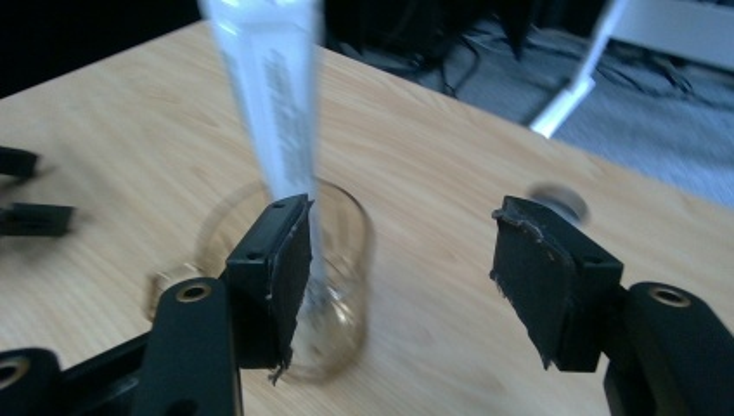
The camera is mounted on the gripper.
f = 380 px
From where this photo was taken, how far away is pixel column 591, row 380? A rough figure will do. 22 cm
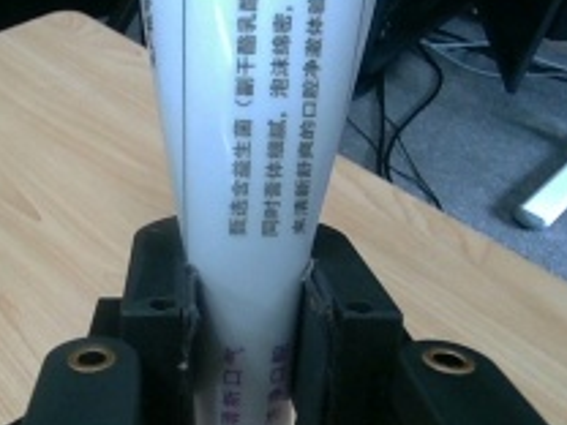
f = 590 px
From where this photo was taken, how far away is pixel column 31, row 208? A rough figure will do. 37 cm
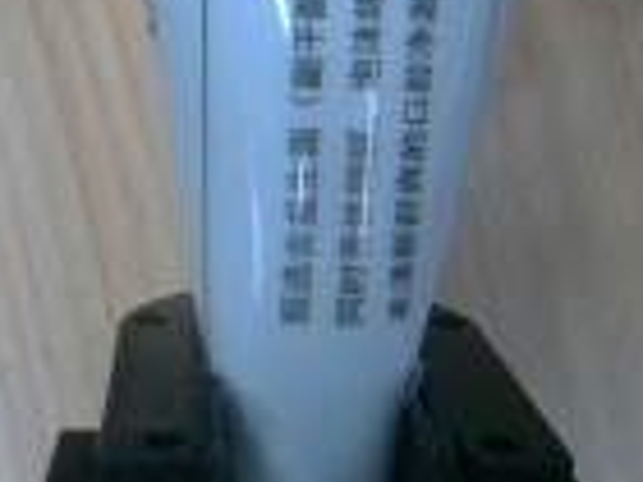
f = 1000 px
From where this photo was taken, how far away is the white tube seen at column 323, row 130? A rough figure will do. 7 cm
